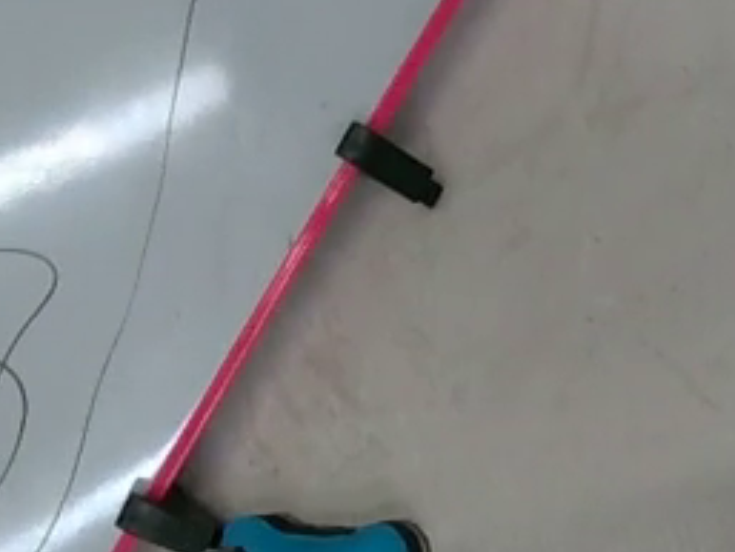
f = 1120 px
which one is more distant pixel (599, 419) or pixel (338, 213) Pixel (338, 213) is the more distant one.
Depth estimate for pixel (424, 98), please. Close to 41.0 cm.
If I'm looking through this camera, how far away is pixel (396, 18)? Looks like 38.3 cm.
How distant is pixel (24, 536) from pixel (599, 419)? I get 20.0 cm.
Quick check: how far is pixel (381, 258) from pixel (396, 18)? They're about 8.1 cm apart.
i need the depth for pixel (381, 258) That's 40.6 cm.
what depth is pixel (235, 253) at 39.0 cm.
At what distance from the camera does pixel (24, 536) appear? That's 39.9 cm.
